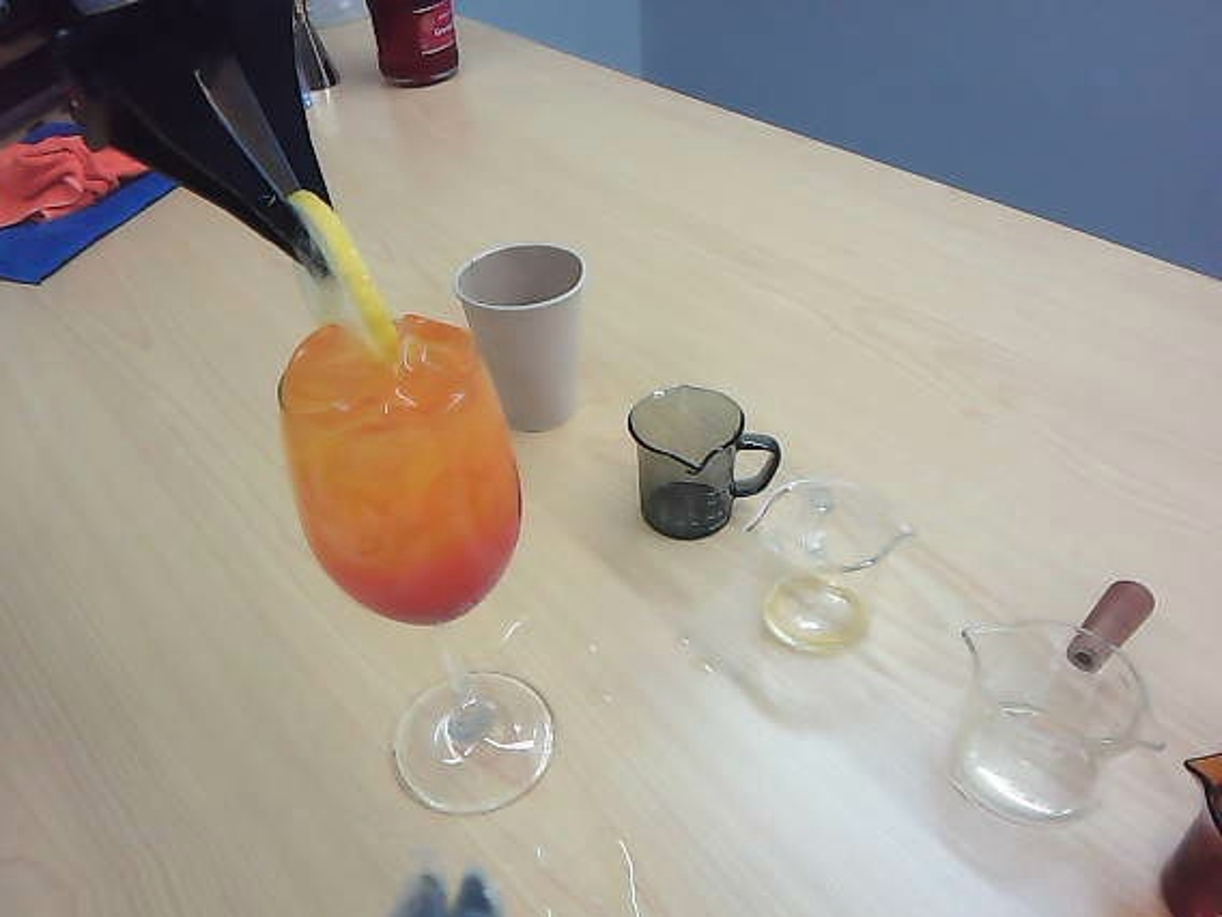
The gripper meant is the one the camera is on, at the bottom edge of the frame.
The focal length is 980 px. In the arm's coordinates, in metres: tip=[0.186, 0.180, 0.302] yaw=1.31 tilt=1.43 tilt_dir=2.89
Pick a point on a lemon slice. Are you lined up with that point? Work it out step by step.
Lemon slice: pixel (325, 227)
Spot straight below the gripper: below the picture
Gap right in the picture ≈ -0.066 m
Gap up in the picture ≈ 0.241 m
Picture right, in the arm's axes = (cos(yaw), sin(yaw)) = (cos(1.31), sin(1.31)) = (0.258, 0.966)
Picture up, in the arm's axes = (-sin(yaw), cos(yaw)) = (-0.966, 0.258)
Move = gap right × picture right + gap up × picture up = -0.066 × (0.258, 0.966) + 0.241 × (-0.966, 0.258) = (-0.250, -0.002) m
New position = tip + move = (0.186, 0.180) + (-0.250, -0.002) = (-0.064, 0.178) m
Distance to move = √((-0.250)² + (-0.002)²) = 0.250 m
Lined up (within 0.02 m)? 0.250 ≥ 0.02, so no
